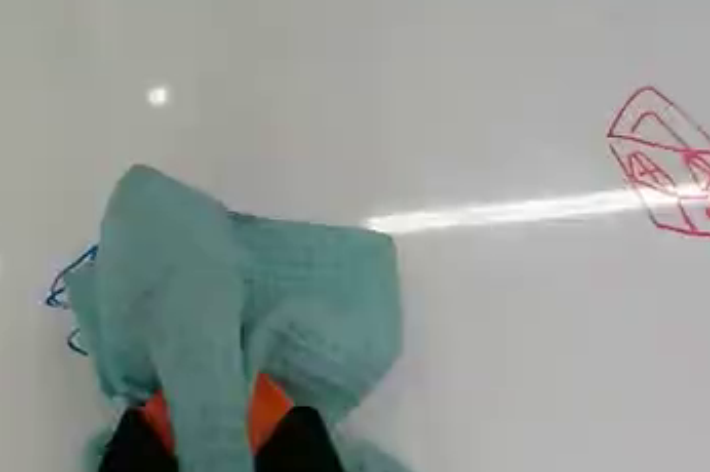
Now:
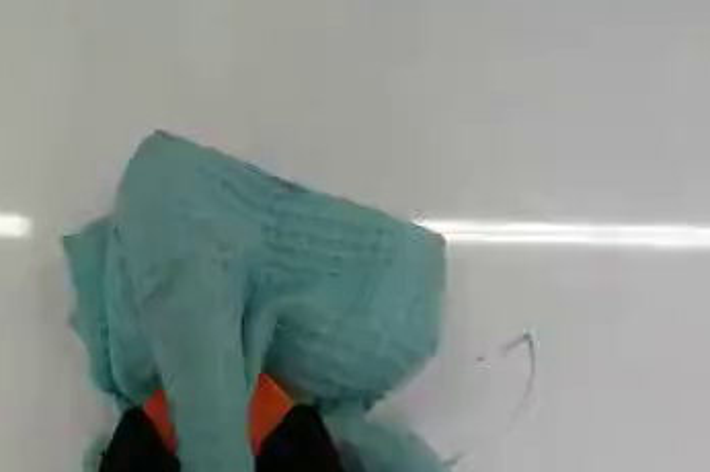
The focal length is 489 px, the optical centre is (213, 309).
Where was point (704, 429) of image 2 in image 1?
[507, 327]
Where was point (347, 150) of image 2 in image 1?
[179, 127]
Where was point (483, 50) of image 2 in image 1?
[294, 29]
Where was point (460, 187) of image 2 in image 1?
[279, 147]
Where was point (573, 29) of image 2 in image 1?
[373, 2]
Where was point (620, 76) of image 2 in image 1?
[416, 37]
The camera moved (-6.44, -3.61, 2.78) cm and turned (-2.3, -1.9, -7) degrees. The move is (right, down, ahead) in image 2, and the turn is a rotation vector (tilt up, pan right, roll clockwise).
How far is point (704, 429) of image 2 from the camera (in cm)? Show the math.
Match in image 1: (507, 327)
Lens distortion: too large to triangulate
Depth: about 21.3 cm
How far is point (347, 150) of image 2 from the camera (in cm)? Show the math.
Match in image 1: (179, 127)
Lens distortion: small
Without the rotation = (179, 127) rotated by (2.3, 1.9, 7) degrees = (219, 103)
Parallax in x = 219 - 347 = -128 px
Pixels from centre = 219 - 213 = 6 px
Depth = (focal length * move right - pixels from centre * move ahead) / parallax = (489 * (-6.44) - 6 * 2.78) / (-128) = (-3149.16 - 16.68) / (-128) = -3165.84 / (-128) = 24.7 cm
